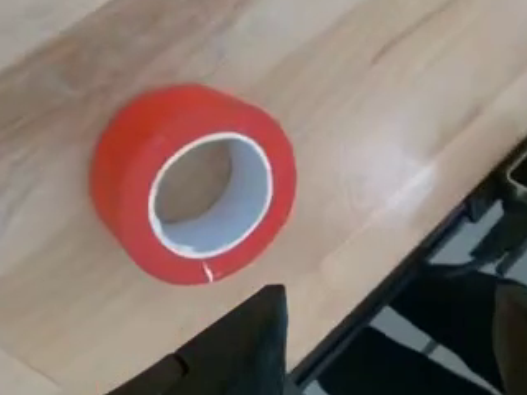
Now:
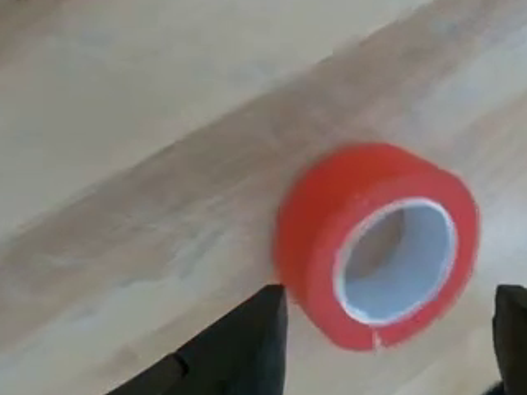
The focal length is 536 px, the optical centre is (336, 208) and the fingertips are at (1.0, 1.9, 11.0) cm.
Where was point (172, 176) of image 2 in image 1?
out of view
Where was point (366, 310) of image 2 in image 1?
[194, 245]
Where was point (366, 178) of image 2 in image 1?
[169, 120]
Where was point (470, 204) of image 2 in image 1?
[281, 134]
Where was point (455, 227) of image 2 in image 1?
[268, 157]
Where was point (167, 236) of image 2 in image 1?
out of view
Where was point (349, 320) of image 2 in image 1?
[175, 256]
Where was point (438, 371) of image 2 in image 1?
[298, 297]
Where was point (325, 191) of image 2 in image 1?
[129, 136]
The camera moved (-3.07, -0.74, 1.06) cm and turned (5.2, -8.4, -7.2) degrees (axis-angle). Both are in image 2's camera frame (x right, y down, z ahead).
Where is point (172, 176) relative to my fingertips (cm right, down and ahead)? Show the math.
Same point in image 1: out of view, so can't triangulate
Estimated depth ~ 13.6 cm
Right of the camera = (x - centre x) * depth / focal length = (172 - 336) * 13.6 / 536 = -4.2 cm
Down from the camera = (y - centre y) * depth / focal length = (176 - 208) * 13.6 / 536 = -0.8 cm
Offset = (right, down, depth) - fingertips = (-4.2, -0.8, 13.6) - (1.0, 1.9, 11.0) = (-5.2, -2.7, 2.6) cm
Between the fingers? no
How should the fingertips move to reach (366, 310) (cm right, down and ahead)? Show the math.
Same point in image 1: (194, 245)
Lens distortion: small
With the camera's turn undone = (194, 245) rotated by (-5.2, 8.4, 7.2) degrees = (268, 280)
Disparity in x = 268 - 366 = -98 px
Pixels from centre = 268 - 336 = -68 px
Depth = (focal length * move right - pixels from centre * move ahead) / disparity = (536 * (-3.07) - (-68) * 1.06) / (-98) = (-1645.52 - (-72.08)) / (-98) = -1573.44 / (-98) = 16.1 cm
Right of the camera = (x - centre x) * depth / focal length = (366 - 336) * 16.1 / 536 = 0.9 cm
Down from the camera = (y - centre y) * depth / focal length = (310 - 208) * 16.1 / 536 = 3.1 cm
Offset = (right, down, depth) - fingertips = (0.9, 3.1, 16.1) - (1.0, 1.9, 11.0) = (-0.1, 1.2, 5.1) cm
Between the fingers? no
